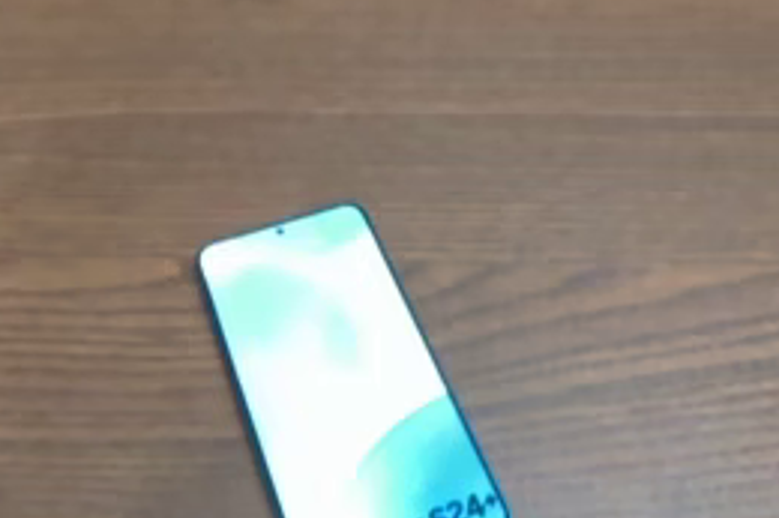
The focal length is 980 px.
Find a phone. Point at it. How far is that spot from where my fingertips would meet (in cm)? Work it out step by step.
Where the fingertips would meet: at (397, 501), depth ~ 9.5 cm
Phone: at (388, 498), depth ~ 33.9 cm
Forward = object depth - fingertip depth = 33.9 - 9.5 = 24.4 cm
Right of the fingertips ~ -0.6 cm
Down from the fingertips ~ 8.5 cm
Total distance = sqrt(forward**2 + right**2 + down**2) = sqrt(24.4**2 + (-0.6)**2 + 8.5**2) = 25.8 cm
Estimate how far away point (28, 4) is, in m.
0.525
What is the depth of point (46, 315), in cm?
39.5
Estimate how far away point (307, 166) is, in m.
0.454
